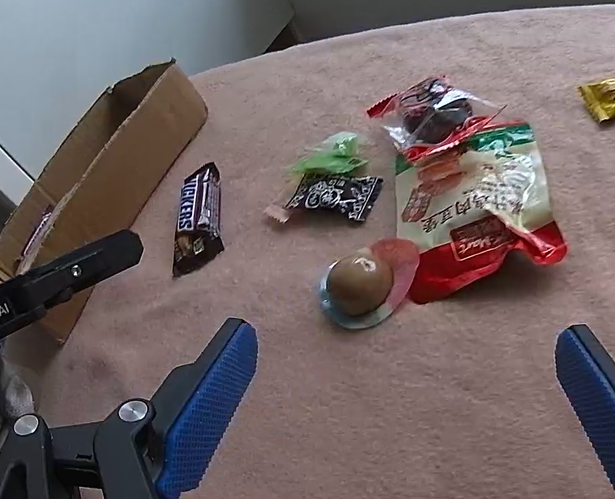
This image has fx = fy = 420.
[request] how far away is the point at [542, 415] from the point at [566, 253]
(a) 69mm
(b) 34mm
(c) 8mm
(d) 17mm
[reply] (a) 69mm
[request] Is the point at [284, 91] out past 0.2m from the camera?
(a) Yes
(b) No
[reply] (a) Yes
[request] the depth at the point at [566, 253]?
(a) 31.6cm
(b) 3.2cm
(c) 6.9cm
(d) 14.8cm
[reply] (d) 14.8cm
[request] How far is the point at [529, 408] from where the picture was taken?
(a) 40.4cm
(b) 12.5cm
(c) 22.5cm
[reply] (b) 12.5cm
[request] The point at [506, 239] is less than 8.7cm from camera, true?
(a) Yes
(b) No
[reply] (b) No
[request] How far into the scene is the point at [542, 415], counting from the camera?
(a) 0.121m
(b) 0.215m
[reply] (a) 0.121m
